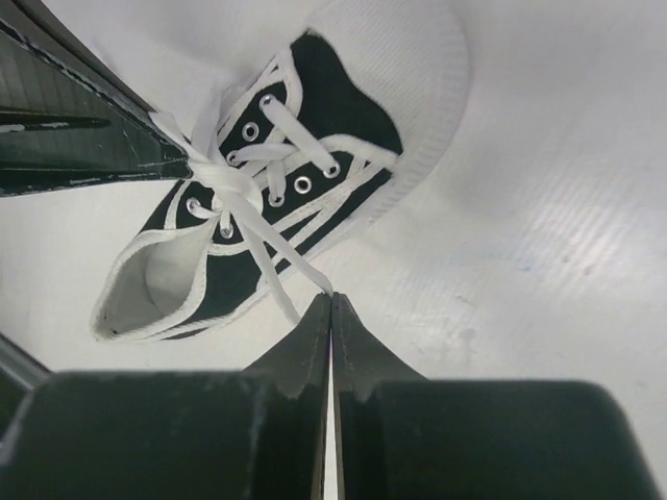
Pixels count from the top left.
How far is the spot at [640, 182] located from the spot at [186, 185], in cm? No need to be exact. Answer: 21cm
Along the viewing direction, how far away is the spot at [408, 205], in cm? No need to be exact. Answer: 23cm
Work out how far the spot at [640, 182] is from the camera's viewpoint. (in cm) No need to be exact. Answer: 19cm
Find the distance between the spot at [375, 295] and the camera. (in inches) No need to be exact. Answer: 10in
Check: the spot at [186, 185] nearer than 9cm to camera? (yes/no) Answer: no
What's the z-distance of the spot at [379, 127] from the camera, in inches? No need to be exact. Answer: 7in
